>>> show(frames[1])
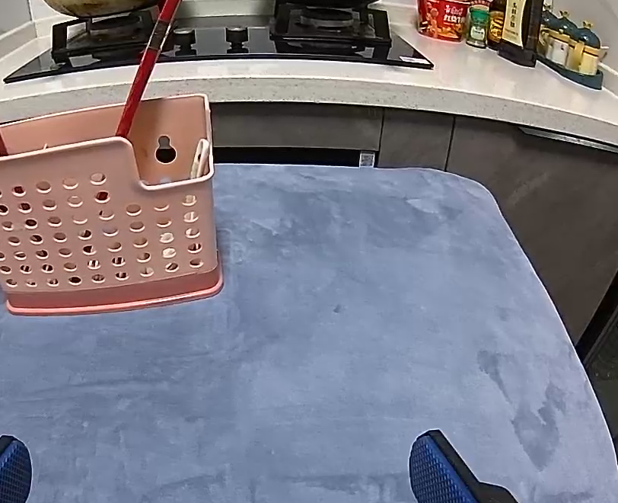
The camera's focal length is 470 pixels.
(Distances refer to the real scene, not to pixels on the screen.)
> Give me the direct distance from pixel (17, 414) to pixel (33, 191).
15.5 centimeters
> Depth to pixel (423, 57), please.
The camera is 78.7 centimeters from pixel (423, 57).
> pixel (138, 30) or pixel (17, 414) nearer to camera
Pixel (17, 414), I think.
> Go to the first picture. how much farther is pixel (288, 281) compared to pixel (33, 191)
Pixel (288, 281) sits 11.6 centimeters further back.
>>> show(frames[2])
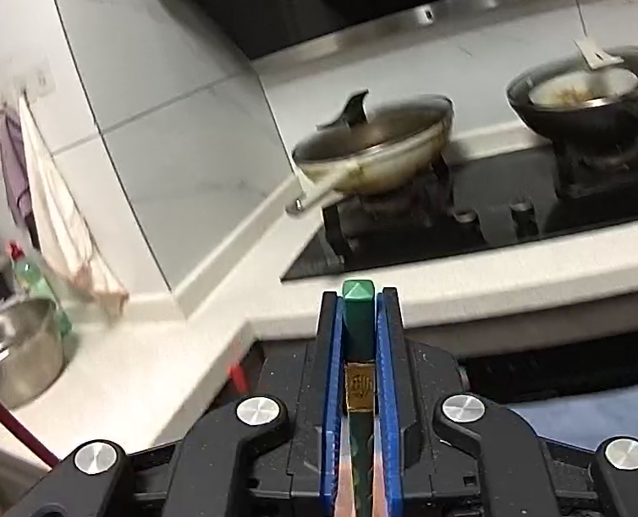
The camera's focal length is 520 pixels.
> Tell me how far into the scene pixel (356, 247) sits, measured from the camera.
Pixel (356, 247) sits about 94.6 centimeters away.
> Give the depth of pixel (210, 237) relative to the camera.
That's 104.0 centimeters.
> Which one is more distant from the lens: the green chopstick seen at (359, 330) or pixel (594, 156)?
It would be pixel (594, 156).
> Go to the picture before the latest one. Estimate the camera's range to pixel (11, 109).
62.8 centimeters, roughly.
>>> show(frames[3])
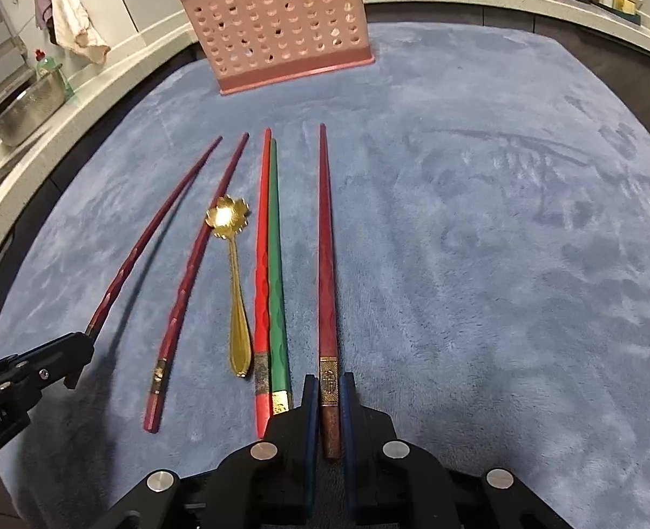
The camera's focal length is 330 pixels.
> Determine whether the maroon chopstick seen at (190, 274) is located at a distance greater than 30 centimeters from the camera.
no
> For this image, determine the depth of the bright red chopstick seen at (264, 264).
Roughly 17.9 centimeters.
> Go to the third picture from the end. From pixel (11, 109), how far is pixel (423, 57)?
That's roughly 70.5 centimeters.
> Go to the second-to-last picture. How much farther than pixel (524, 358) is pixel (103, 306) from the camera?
22.8 centimeters behind.
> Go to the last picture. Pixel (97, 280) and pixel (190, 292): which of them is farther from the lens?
It's pixel (97, 280).
